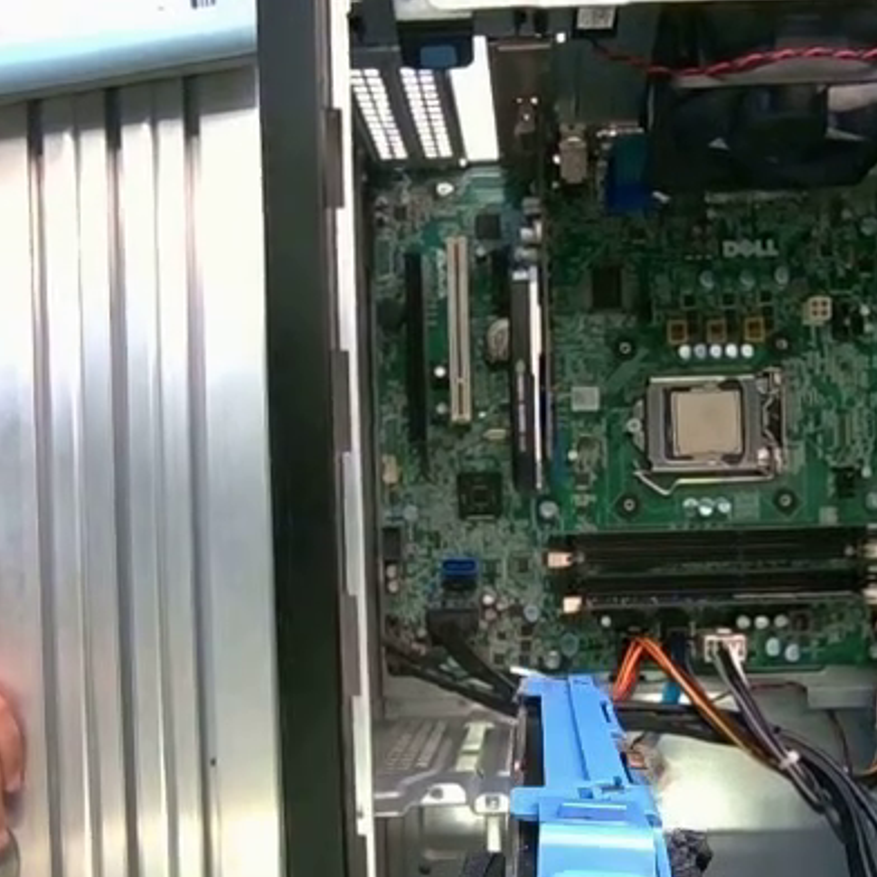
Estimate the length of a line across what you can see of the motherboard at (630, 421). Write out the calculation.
True size: about 20.1 cm
Opposite edges: (630, 211), (630, 634)
Size in the image = 634 - 211 = 423 px
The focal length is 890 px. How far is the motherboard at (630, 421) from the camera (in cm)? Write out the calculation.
Depth = focal length * true size / size in the image = 890 * 20.1 / 423 = 42.3 cm
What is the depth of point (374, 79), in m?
0.329
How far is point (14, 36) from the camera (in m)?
0.416
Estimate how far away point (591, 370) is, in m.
0.423
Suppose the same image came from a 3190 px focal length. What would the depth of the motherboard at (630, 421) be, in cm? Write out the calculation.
Depth = focal length * true size / size in the image = 3190 * 20.1 / 423 = 151.6 cm
